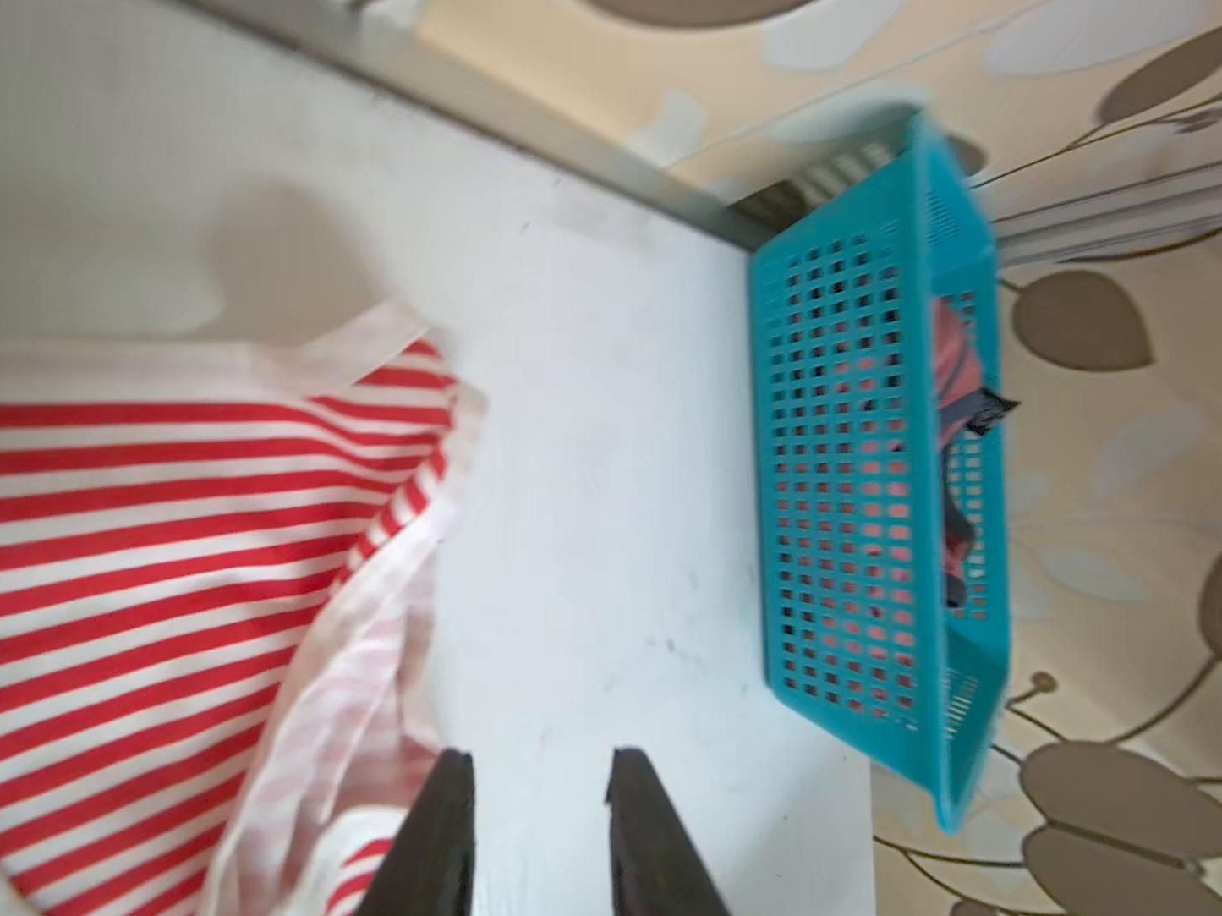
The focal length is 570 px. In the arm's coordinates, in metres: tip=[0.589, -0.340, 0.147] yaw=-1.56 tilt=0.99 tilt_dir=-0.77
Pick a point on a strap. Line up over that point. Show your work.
Strap: pixel (350, 658)
Going straight down, the gripper lands at: (284, 697)
Offset right in the picture ~ 0.019 m
Offset up in the picture ~ 0.008 m
Picture right, in the arm's axes = (cos(yaw), sin(yaw)) = (cos(-1.56), sin(-1.56)) = (0.011, -1.000)
Picture up, in the arm's axes = (-sin(yaw), cos(yaw)) = (1.000, 0.011)
Move = offset right * picture right + offset up * picture up = 0.019 * (0.011, -1.000) + 0.008 * (1.000, 0.011) = (0.008, -0.019) m
New position = tip + move = (0.589, -0.340) + (0.008, -0.019) = (0.597, -0.359) m
Length of the move = sqrt(0.008**2 + (-0.019)**2) = 0.021 m
Lined up to begin with (within 0.02 m)? 0.021 >= 0.02, so no
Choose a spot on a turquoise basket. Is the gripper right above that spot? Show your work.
Turquoise basket: pixel (852, 481)
Going straight down, the gripper lands at: (284, 697)
Offset right in the picture ~ 0.267 m
Offset up in the picture ~ 0.075 m
Picture right, in the arm's axes = (cos(yaw), sin(yaw)) = (cos(-1.56), sin(-1.56)) = (0.011, -1.000)
Picture up, in the arm's axes = (-sin(yaw), cos(yaw)) = (1.000, 0.011)
Move = offset right * picture right + offset up * picture up = 0.267 * (0.011, -1.000) + 0.075 * (1.000, 0.011) = (0.078, -0.266) m
New position = tip + move = (0.589, -0.340) + (0.078, -0.266) = (0.667, -0.606) m
Length of the move = sqrt(0.078**2 + (-0.266)**2) = 0.277 m
Lined up (within 0.02 m)? 0.277 >= 0.02, so no
